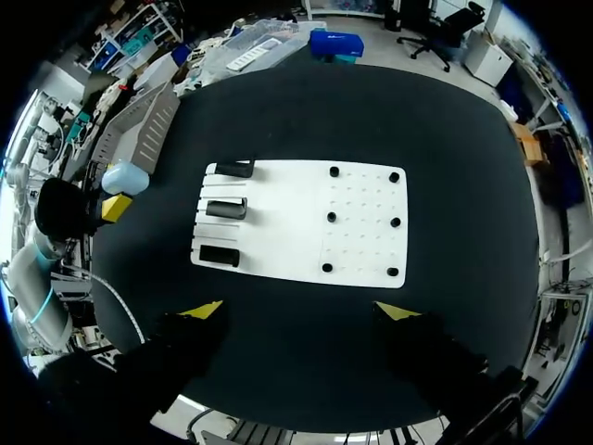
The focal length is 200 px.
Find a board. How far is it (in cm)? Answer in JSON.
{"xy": [286, 228], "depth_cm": 24.4}
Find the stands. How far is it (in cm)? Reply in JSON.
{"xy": [225, 209], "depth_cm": 23.3}
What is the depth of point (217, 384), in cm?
23.4
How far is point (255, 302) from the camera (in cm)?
24.4
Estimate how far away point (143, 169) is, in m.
0.28
